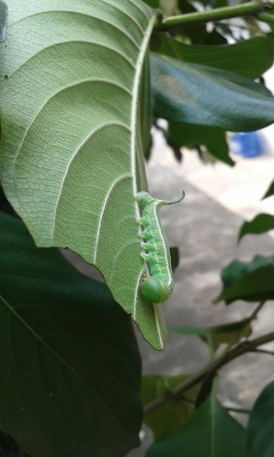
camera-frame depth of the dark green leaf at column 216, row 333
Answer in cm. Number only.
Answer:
38
